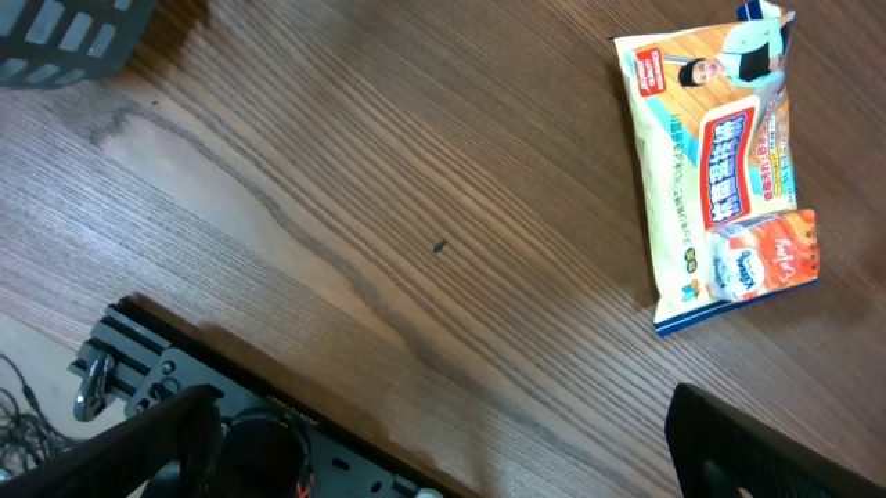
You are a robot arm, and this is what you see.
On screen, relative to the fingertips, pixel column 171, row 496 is lower.
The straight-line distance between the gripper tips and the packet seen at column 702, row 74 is 294 mm.
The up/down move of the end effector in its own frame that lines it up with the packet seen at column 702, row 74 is 48 mm up.
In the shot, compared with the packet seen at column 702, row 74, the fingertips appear lower.
